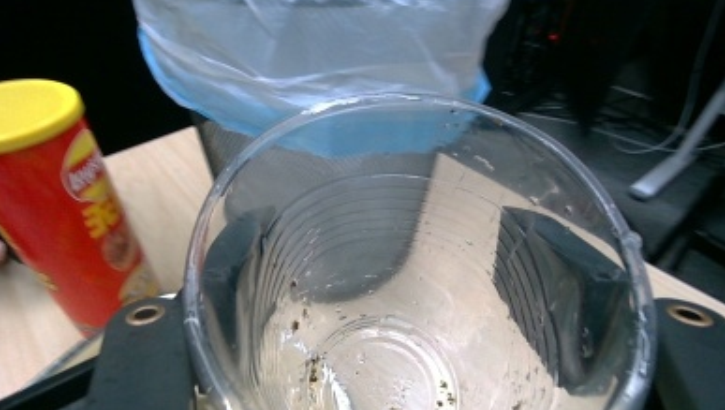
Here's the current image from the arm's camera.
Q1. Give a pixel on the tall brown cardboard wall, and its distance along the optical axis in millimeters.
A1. not in frame

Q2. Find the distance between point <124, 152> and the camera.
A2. 542 mm

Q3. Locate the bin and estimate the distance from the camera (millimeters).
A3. <330, 47>, 195 mm

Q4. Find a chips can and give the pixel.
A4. <40, 188>

